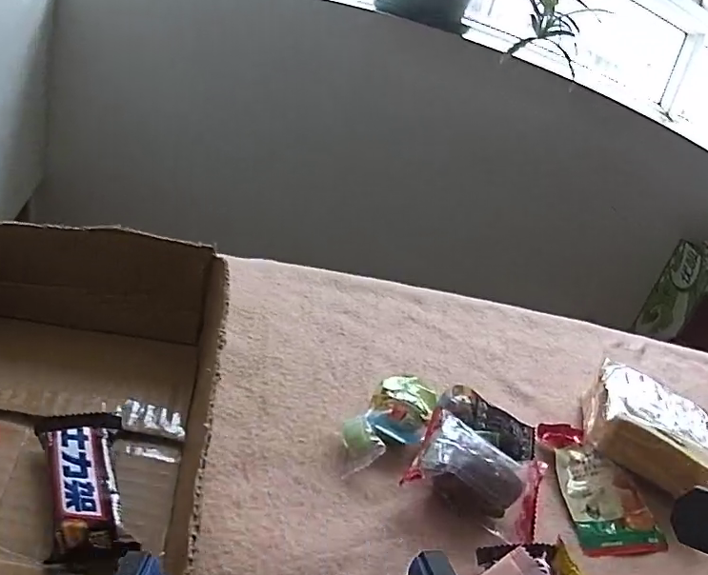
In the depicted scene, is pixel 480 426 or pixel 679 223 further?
pixel 679 223

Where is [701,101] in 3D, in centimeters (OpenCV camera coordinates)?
(119.5, -70.0, 170.0)

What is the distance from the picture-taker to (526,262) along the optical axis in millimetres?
997

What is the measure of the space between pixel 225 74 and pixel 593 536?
0.701m

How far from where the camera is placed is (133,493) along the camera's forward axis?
228 millimetres

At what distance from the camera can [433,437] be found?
0.926 feet

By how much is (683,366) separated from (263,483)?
0.460m

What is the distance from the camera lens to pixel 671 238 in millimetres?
1019

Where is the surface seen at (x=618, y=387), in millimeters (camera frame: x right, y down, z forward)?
(177, 59, 358)

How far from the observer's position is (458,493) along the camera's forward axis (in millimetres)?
274

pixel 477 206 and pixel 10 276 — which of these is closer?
pixel 10 276

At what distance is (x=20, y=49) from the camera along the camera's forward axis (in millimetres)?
562

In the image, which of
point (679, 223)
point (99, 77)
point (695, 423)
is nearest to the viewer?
point (695, 423)

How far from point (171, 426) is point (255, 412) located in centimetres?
4.9

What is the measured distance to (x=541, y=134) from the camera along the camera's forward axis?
0.876 m

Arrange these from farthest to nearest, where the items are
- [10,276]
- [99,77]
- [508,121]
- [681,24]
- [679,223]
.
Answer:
1. [681,24]
2. [679,223]
3. [508,121]
4. [99,77]
5. [10,276]

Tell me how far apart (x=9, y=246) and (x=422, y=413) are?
0.250 meters

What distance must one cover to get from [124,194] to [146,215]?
0.153 ft

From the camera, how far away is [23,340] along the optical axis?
0.289 metres

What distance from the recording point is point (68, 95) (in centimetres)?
71.7

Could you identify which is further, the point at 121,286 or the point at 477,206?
the point at 477,206

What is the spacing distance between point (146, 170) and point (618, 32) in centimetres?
148.7

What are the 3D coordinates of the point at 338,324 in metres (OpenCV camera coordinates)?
(-0.010, 0.025, 0.393)
